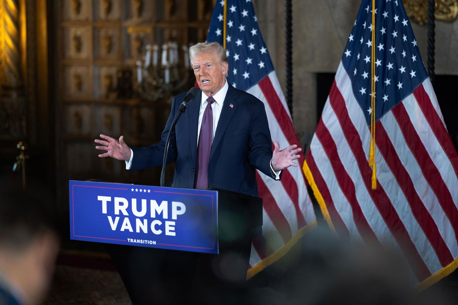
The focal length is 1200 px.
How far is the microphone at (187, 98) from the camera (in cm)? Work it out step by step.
Edge pixels: (197, 88), (179, 111)
Real span parallel to the image plane ≈ 13.4 cm
Apparent span = √((197 − 179)² + (111 − 88)²) = 29 px
Depth = focal length × real span ÷ apparent span = 1200 × 13.4 ÷ 29 = 554.5 cm
